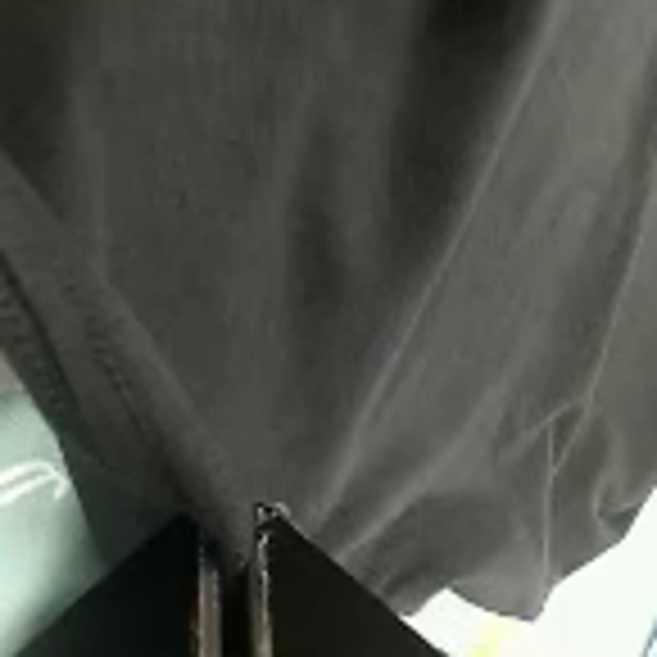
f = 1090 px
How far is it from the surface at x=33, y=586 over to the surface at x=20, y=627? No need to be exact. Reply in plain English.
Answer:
approx 9 mm
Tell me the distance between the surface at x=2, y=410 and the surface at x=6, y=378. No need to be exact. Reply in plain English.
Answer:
Estimated: 6 mm.
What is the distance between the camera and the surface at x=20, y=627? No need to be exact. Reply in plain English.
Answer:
Estimated at 205 mm.
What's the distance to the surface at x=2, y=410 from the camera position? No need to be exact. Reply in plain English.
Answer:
Its depth is about 182 mm.
